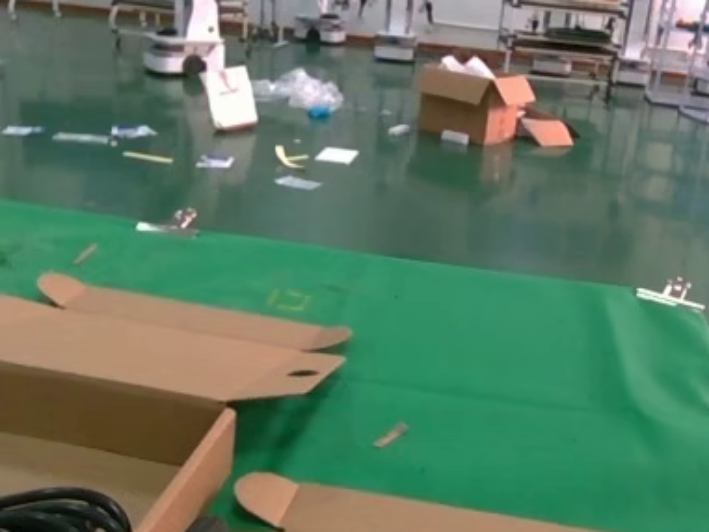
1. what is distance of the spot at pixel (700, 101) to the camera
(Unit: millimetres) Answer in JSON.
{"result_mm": 5566}
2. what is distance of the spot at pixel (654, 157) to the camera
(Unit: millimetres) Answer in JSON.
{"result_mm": 4440}
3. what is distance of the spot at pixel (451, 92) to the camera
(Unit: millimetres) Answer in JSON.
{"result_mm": 4613}
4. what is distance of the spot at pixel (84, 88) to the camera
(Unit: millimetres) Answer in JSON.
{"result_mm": 5026}
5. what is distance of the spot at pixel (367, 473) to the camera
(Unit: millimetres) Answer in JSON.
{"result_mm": 520}
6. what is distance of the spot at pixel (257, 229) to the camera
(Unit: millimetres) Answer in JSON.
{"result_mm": 3046}
